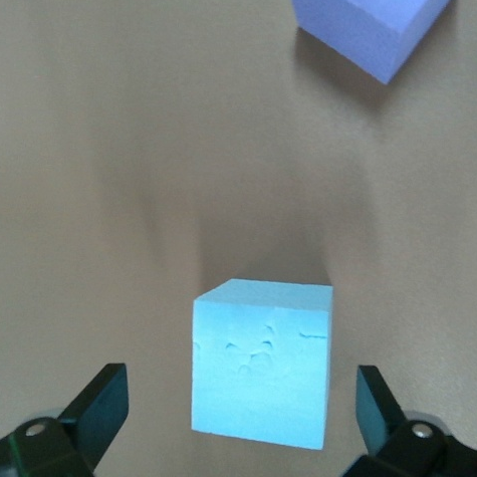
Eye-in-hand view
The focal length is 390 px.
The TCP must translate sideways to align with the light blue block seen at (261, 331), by 8 mm right.
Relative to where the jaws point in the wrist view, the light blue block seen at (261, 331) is 23 mm up.
